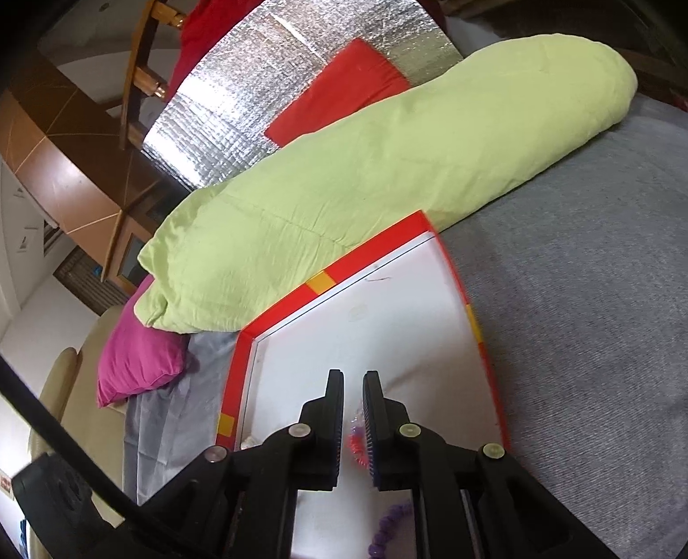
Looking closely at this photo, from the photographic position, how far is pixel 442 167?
8.25 inches

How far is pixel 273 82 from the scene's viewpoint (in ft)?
2.098

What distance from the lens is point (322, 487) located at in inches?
2.42

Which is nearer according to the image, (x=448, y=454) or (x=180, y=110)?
(x=448, y=454)

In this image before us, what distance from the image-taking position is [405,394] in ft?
0.508

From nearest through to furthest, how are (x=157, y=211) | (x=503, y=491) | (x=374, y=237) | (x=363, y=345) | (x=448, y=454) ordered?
(x=503, y=491) < (x=448, y=454) < (x=363, y=345) < (x=374, y=237) < (x=157, y=211)

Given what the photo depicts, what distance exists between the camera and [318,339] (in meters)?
0.251

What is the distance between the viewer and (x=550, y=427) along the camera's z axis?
8.8cm

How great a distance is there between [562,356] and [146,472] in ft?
2.522

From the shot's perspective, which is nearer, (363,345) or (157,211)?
(363,345)

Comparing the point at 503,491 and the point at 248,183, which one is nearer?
the point at 503,491

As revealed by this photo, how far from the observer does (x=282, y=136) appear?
0.726 metres

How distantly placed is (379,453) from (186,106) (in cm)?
101.0

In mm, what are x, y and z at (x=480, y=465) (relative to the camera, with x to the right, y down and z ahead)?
(38, 50, 55)

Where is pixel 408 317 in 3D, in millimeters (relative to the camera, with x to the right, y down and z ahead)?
(47, 27, 194)

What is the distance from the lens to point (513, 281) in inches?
6.14

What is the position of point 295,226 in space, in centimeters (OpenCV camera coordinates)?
(-5.1, -5.7, 28.4)

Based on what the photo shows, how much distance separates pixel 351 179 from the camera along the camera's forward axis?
25.3 cm

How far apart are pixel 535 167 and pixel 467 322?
0.160 meters

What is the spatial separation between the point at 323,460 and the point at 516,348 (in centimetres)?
12.2

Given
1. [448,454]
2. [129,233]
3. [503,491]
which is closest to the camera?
[503,491]

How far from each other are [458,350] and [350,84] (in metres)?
0.707

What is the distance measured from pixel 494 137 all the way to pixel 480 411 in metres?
0.207
